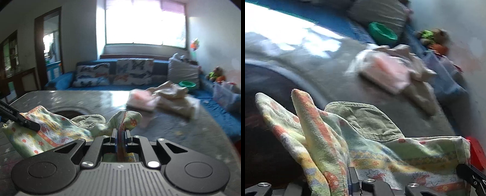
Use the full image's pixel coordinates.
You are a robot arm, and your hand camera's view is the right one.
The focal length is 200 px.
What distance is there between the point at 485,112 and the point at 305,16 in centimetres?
164.8

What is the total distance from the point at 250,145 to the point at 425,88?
21.69 inches

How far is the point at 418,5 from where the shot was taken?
2.34 m

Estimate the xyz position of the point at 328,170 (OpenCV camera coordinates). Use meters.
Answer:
(-0.022, 0.043, 0.116)

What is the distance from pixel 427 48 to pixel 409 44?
0.622 feet

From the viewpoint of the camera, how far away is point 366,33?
179.7 centimetres

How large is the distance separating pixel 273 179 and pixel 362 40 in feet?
4.99

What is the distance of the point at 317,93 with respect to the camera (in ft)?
1.17

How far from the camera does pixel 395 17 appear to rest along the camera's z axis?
2.02m

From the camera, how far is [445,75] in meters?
1.65

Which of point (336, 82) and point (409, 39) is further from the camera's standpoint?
point (409, 39)

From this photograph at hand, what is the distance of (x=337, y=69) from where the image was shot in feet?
1.48

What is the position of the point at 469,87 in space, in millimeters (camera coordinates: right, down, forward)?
(978, -119, 1730)

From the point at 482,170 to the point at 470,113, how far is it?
1.936ft

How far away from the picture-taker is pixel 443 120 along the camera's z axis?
677 mm

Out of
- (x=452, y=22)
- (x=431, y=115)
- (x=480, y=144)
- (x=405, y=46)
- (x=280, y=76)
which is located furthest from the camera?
(x=452, y=22)

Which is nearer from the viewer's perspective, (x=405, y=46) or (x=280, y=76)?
(x=280, y=76)

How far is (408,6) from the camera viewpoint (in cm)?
244.7

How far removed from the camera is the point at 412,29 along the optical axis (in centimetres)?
226.4

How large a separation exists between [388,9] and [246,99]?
197.7cm

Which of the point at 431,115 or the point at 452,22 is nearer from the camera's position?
the point at 431,115

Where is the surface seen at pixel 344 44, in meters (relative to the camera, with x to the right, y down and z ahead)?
(-0.056, -0.150, 0.556)

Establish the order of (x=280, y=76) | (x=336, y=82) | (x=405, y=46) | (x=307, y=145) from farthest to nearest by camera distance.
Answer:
1. (x=405, y=46)
2. (x=336, y=82)
3. (x=280, y=76)
4. (x=307, y=145)
